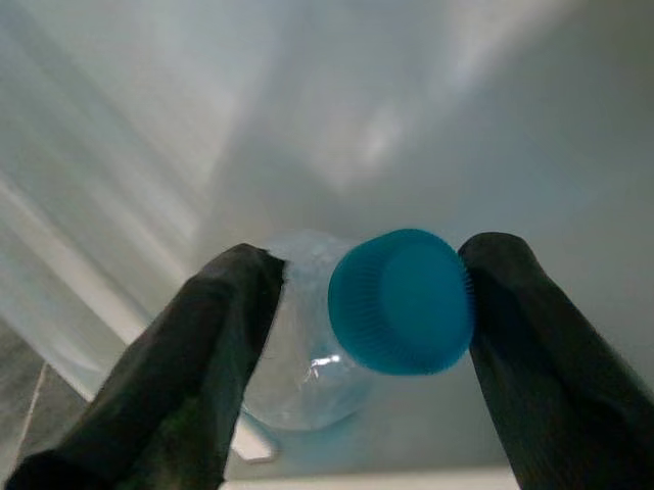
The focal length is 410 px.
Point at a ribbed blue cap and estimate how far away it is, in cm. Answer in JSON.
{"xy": [401, 291], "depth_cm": 7.8}
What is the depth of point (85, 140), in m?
0.212
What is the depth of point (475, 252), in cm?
8.7
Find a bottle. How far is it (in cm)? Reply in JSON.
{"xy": [382, 305], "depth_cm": 7.7}
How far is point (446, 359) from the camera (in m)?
0.076
